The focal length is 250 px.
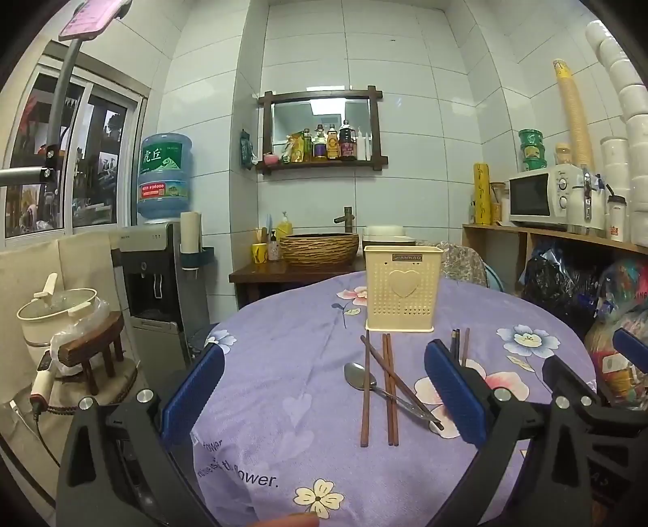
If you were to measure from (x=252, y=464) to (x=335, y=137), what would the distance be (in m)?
1.46

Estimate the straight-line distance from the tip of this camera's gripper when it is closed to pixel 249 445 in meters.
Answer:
0.17

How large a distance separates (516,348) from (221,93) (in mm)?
1492

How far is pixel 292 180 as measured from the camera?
1.42 meters

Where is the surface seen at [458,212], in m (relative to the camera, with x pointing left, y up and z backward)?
(-0.858, 0.384, -1.388)

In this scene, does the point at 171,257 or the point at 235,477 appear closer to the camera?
the point at 235,477

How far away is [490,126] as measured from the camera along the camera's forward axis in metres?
1.11

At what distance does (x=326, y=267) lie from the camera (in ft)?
3.58

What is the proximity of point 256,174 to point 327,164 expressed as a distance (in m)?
0.44

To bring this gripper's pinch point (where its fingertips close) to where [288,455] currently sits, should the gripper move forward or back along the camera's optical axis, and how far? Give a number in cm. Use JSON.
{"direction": "forward", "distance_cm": 5.7}

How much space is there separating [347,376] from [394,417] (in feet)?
0.31

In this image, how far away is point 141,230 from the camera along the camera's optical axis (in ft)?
2.67

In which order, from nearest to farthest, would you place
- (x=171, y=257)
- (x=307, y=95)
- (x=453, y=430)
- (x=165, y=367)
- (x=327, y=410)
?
1. (x=453, y=430)
2. (x=327, y=410)
3. (x=171, y=257)
4. (x=165, y=367)
5. (x=307, y=95)

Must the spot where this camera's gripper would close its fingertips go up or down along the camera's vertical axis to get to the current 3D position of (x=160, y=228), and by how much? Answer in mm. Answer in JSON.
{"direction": "up", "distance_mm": 207}

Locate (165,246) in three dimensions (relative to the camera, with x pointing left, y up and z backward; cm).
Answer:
(62.0, 10.0, -82.4)

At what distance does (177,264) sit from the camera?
88.6 cm

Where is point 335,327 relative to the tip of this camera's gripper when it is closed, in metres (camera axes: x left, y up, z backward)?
(-0.021, -0.072, -0.343)

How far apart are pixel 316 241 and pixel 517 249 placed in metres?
1.08

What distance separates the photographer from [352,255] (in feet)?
3.78

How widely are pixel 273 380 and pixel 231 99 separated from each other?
4.125ft

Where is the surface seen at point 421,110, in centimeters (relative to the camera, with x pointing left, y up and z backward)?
(-62.9, 104.7, -126.9)

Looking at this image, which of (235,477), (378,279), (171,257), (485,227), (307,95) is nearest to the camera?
(235,477)

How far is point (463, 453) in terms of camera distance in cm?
16.4

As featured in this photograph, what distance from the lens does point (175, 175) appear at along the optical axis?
0.88 meters

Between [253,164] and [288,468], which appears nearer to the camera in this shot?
[288,468]

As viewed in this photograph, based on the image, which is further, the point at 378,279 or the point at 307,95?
the point at 307,95

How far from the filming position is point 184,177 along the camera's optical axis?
93.3 cm
